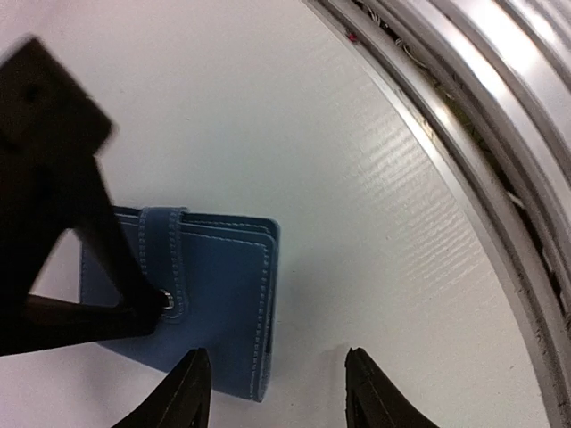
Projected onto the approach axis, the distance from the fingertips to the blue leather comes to 3.3cm.
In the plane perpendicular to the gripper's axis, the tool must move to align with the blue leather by 2.3cm left and 2.0cm up.
